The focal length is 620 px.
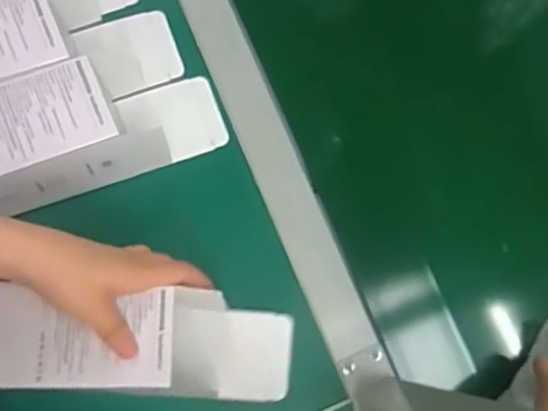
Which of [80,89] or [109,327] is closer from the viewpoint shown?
[109,327]

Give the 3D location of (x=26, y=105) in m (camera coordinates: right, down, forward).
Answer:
(-0.186, -0.076, 0.485)

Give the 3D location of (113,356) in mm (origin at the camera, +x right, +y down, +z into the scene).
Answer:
(-112, 106, 448)

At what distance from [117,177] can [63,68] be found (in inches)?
3.87

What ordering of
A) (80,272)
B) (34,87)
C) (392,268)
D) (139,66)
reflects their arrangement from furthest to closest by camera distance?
(392,268)
(139,66)
(34,87)
(80,272)

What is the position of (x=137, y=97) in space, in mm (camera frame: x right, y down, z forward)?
(-120, -96, 560)

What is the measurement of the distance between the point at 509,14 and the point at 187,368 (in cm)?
58.5

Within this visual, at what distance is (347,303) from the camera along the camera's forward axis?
553 mm

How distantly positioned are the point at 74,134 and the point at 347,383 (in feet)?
0.967

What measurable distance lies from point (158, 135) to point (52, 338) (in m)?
0.170

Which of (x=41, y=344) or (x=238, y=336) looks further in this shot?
(x=238, y=336)

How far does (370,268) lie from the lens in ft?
3.471

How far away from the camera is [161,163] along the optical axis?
21.46 inches

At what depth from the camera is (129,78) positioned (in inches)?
22.09

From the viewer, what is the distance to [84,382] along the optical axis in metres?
0.442

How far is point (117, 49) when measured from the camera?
56.6cm

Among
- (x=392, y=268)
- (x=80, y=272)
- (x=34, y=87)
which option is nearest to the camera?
(x=80, y=272)

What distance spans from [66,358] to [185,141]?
208mm

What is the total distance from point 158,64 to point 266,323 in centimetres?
25.0

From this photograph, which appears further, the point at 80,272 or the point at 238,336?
the point at 238,336

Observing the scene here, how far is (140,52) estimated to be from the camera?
567mm

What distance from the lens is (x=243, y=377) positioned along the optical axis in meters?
0.508

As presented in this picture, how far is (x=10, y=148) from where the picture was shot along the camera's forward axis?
473 millimetres
